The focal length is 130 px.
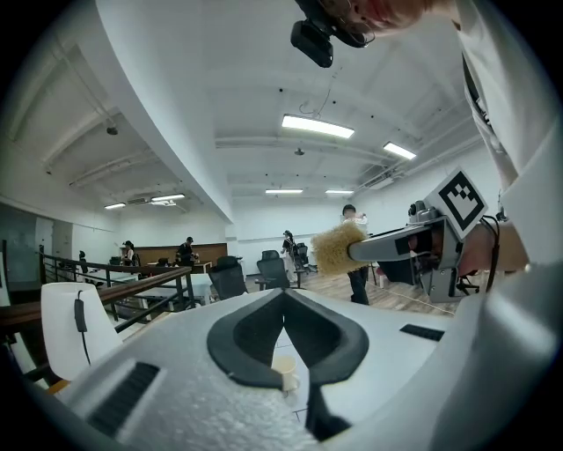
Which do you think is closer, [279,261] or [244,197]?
[279,261]

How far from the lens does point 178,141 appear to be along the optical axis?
104.3 centimetres

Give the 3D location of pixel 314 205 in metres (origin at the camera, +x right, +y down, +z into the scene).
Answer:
(1.438, -0.796, 5.735)

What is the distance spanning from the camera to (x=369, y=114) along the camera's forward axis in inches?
84.10

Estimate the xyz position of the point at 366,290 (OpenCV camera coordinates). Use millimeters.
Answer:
(1824, 1437, 2418)

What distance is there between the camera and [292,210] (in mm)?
5450

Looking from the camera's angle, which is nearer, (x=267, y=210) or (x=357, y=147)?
(x=357, y=147)

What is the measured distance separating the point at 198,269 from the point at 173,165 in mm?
3748

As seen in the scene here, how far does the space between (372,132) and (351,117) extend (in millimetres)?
892

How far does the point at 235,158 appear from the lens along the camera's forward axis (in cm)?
312.2

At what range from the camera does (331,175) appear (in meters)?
4.625

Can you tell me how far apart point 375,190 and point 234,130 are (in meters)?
5.566

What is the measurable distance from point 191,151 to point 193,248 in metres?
4.052

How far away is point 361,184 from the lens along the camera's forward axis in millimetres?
4668

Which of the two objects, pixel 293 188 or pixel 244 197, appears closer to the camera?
pixel 293 188

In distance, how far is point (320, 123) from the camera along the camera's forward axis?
1621 millimetres

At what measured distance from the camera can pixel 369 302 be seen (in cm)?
189.7
